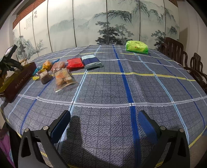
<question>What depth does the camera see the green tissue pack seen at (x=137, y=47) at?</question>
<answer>15.0 in</answer>
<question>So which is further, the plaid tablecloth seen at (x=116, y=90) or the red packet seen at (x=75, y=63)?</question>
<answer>The red packet</answer>
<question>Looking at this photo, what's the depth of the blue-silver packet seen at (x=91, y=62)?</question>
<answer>9.7 in</answer>
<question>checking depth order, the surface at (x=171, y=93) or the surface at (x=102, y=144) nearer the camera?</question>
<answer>The surface at (x=102, y=144)</answer>
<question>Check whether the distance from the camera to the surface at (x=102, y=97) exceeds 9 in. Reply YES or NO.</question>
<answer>NO</answer>
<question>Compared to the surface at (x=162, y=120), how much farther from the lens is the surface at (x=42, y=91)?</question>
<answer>2.7 in</answer>
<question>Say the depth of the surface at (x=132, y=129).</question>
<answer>3.8 in</answer>
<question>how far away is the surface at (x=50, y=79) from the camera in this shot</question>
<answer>8.1 in</answer>
